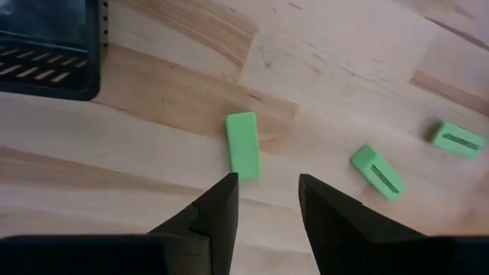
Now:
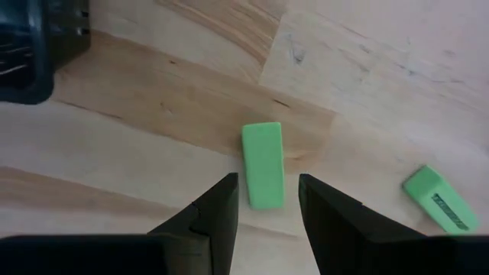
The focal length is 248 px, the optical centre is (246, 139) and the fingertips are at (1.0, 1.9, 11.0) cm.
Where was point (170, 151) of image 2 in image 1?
[169, 137]
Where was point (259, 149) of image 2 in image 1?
[239, 133]
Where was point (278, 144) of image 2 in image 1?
[254, 130]
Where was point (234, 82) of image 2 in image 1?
[219, 81]
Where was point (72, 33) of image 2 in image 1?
[101, 47]
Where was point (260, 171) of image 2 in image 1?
[240, 150]
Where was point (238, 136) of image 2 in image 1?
[223, 124]
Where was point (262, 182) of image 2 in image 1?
[242, 159]
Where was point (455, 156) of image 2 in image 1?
[388, 137]
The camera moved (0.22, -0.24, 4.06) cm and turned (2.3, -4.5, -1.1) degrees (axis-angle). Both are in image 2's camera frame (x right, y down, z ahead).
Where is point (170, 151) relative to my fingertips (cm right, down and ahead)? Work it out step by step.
In image 1: (169, 137)
Lens distortion: small
With the camera's turn undone = (169, 137) rotated by (-2.3, 4.5, 1.1) degrees = (190, 146)
Shift in x = 190 - 170 = 20 px
Pixels from centre = 190 - 246 = -56 px
Depth = (focal length · move right - pixels from centre · move ahead) / shift = (248 · 0.22 - (-56) · 4.06) / 20 = (54.56 - (-227.36)) / 20 = 281.92 / 20 = 14.1 cm
Right of the camera = (x - centre x) · depth / focal length = (170 - 246) · 14.1 / 248 = -4.3 cm
Down from the camera = (y - centre y) · depth / focal length = (151 - 139) · 14.1 / 248 = 0.7 cm
From the fingertips = (right, down, depth) - fingertips = (-4.3, 0.7, 14.1) - (1.0, 1.9, 11.0) = (-5.3, -1.2, 3.1) cm
Between the fingers? no
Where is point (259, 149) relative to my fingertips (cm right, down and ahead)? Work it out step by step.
In image 1: (239, 133)
Lens distortion: small
With the camera's turn undone = (239, 133) rotated by (-2.3, 4.5, 1.1) degrees = (259, 143)
Shift in y = 143 - 149 = -6 px, too small to triangulate
Depth ≈ 13.3 cm
Right of the camera = (x - centre x) · depth / focal length = (259 - 246) · 13.3 / 248 = 0.7 cm
Down from the camera = (y - centre y) · depth / focal length = (149 - 139) · 13.3 / 248 = 0.5 cm
From the fingertips = (right, down, depth) - fingertips = (0.7, 0.5, 13.3) - (1.0, 1.9, 11.0) = (-0.3, -1.4, 2.3) cm
Between the fingers? no
